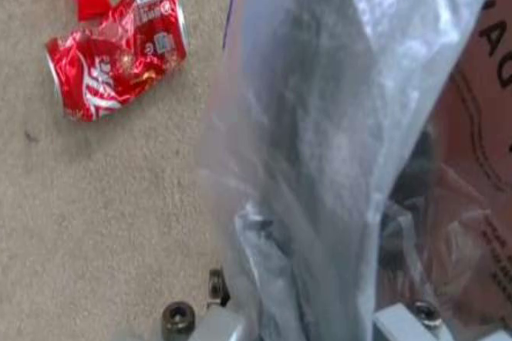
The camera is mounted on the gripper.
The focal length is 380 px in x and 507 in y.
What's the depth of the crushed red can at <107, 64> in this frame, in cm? Looks like 35.4 centimeters.
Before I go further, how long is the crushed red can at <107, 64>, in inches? Best guess, 5.1 inches.
